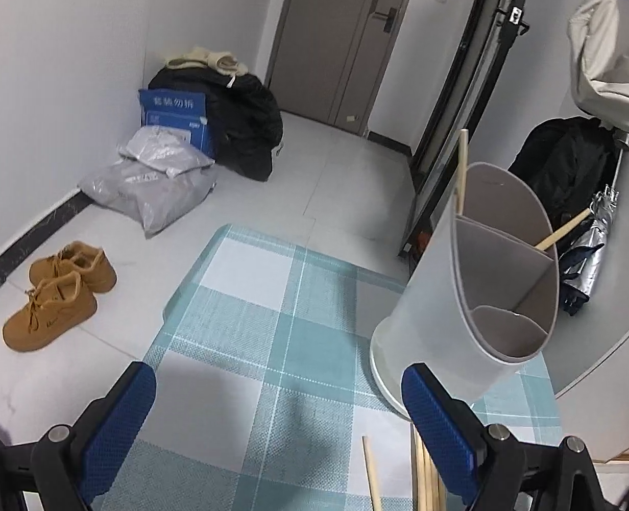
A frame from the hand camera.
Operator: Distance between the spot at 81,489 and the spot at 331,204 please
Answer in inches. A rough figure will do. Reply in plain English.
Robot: Measured point to point, the spot at 81,489 and the spot at 331,204 are 52 inches apart.
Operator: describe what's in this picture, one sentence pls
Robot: A gripper with blue pads hovers over a table with a checked cloth, a pale divided holder and some wooden sticks, with shoes, bags and a door in the room behind.
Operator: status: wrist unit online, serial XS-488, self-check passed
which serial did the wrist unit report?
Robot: The wrist unit reported serial XS-488.
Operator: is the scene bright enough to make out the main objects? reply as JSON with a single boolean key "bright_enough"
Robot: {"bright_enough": true}
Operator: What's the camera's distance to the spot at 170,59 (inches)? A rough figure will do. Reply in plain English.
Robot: Along the camera's viewing axis, the spot at 170,59 is 38 inches out.
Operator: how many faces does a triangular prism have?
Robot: Five faces
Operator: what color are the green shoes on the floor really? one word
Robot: Brown
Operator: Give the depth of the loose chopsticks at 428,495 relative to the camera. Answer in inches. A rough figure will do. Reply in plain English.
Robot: Relative to the camera, the loose chopsticks at 428,495 sits at a depth of 7 inches.
